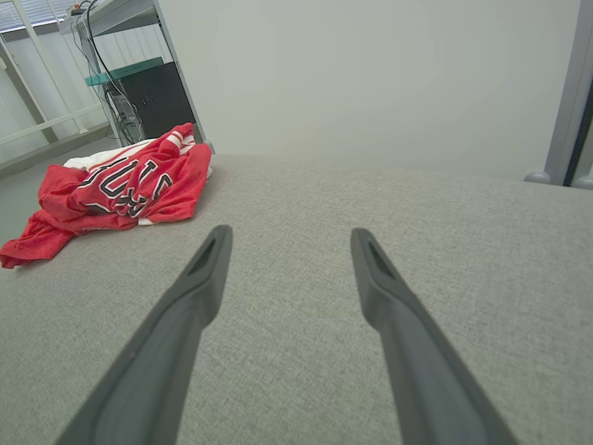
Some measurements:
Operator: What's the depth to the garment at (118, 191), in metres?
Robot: 0.341 metres
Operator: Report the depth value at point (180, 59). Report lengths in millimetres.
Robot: 931 millimetres
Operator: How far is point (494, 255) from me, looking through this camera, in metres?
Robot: 0.217 metres
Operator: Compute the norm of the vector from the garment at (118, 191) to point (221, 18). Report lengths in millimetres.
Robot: 641 millimetres
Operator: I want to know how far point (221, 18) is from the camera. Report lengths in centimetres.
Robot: 75.7 centimetres
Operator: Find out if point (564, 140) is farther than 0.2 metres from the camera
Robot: yes
